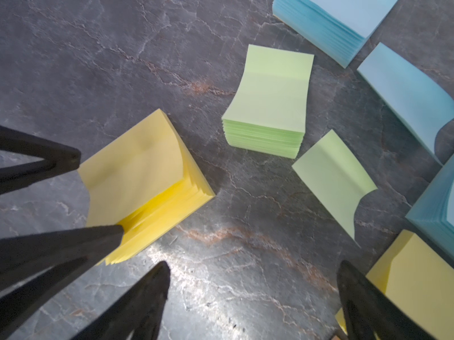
Where's the blue page at pixel column 424, row 108 relative to the claw, left or right? -> I'd say right.
find the forward offset of the blue page at pixel column 424, row 108 from the fingertips along the gripper's pointing direction
(Unit: cm) -> The blue page at pixel column 424, row 108 is 8.2 centimetres ahead.
Lateral offset direction of the thin green page at pixel column 328, row 168 relative to the TCP: left or right? -> Right!
Relative to the gripper, where exactly is the curled yellow page at pixel column 417, row 280: left/right, above/below, ahead/behind (cm)? -> Roughly 10.6 centimetres right, 2.8 centimetres down and 1.7 centimetres forward.
Forward distance along the gripper's axis, fingertips to the thin green page at pixel column 328, row 168 (cm)? -> 6.7 centimetres forward.
